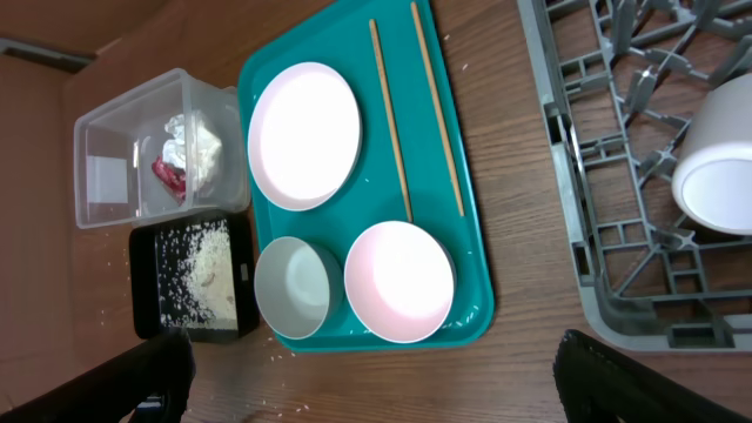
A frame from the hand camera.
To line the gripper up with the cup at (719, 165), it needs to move 18.5 centimeters to the right.
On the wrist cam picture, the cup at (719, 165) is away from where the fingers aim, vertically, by 0.9 centimeters up.
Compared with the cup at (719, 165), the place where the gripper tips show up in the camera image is lower.
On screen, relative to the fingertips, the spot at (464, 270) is higher.
